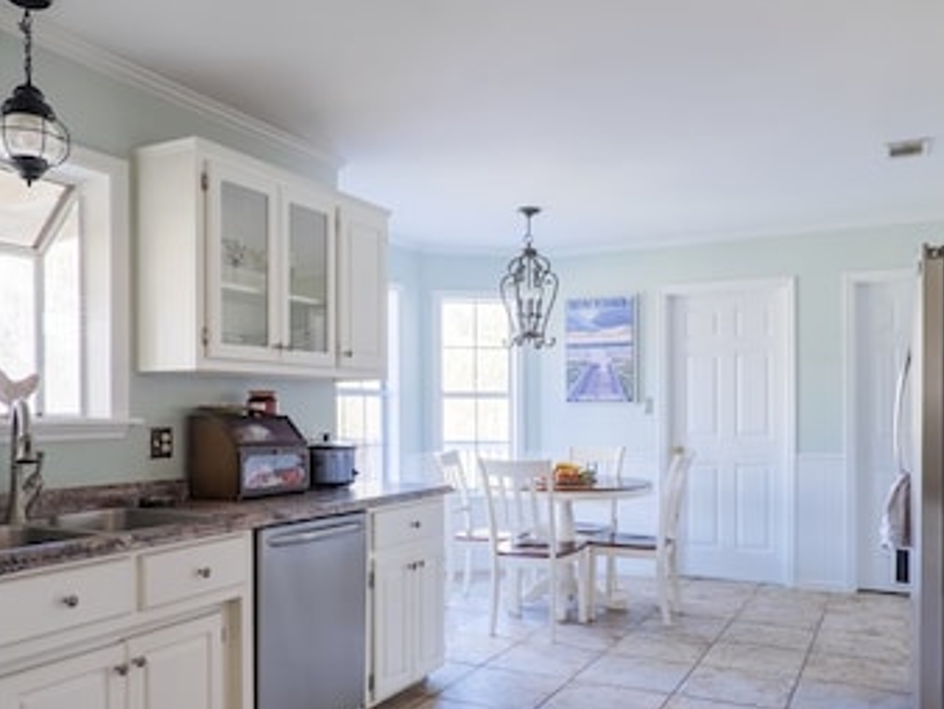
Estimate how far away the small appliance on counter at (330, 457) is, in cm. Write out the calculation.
Opposite edges: (326, 432), (326, 489)
True size ≈ 22.9 cm
Size in the image = 489 − 432 = 57 px
Focal length ≈ 850 px
Distance = focal length × true size / size in the image = 850 × 22.9 / 57 = 341.5 cm
